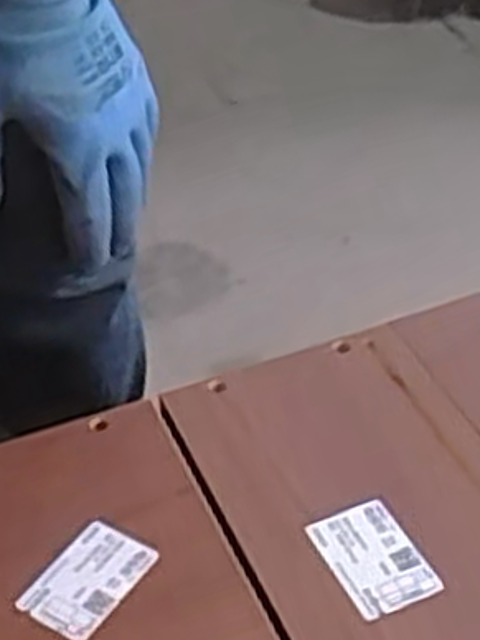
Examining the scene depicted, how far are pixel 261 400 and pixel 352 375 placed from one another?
0.173ft

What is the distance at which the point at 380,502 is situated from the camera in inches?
22.90

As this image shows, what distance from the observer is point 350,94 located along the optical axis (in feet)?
5.52

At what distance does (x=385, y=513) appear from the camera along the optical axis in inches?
22.69

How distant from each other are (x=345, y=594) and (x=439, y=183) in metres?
1.03

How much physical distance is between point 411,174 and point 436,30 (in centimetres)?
30.3

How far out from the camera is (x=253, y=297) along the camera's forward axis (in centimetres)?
132.6

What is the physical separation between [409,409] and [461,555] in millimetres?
98

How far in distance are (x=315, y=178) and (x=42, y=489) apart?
3.255ft

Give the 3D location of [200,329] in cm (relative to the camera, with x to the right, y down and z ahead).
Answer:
(-4.3, 1.0, 128.7)

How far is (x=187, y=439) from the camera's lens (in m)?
0.63

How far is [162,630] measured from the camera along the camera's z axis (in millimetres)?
536

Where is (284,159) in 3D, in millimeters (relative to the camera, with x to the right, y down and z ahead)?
(55, -200, 1516)

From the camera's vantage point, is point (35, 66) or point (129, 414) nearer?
point (35, 66)

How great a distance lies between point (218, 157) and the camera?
1.47 metres

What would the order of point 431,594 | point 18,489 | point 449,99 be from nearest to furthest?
point 431,594, point 18,489, point 449,99

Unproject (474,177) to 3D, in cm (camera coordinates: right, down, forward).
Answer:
(29.0, -17.6, 152.0)

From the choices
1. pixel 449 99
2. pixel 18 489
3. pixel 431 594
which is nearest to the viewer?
pixel 431 594

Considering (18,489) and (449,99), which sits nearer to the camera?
(18,489)

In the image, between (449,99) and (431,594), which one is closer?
(431,594)

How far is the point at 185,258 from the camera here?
4.399ft

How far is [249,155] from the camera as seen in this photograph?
1.50m

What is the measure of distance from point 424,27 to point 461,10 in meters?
0.05
